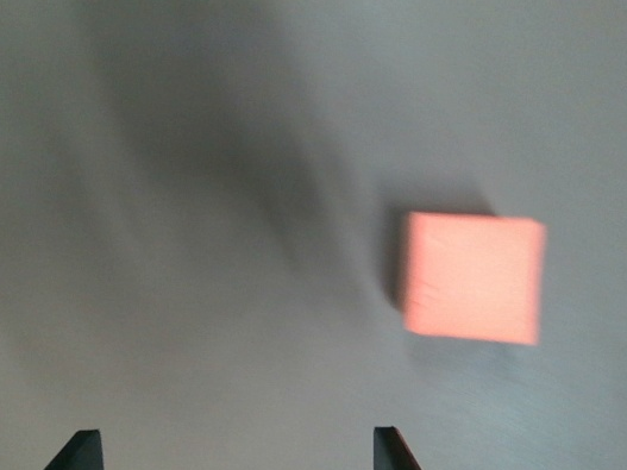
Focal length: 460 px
how wide the orange block is? Report lengths in cm.
=> 6.6 cm
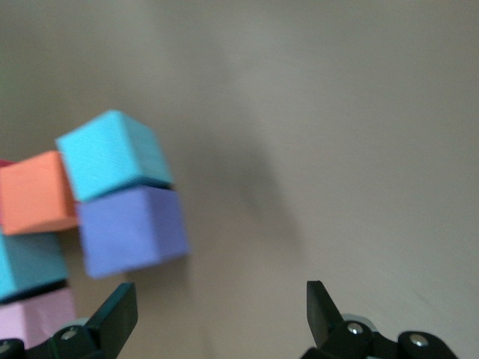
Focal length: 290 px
how wide the purple block at (132,228) is? Report lengths in cm.
=> 8.5 cm
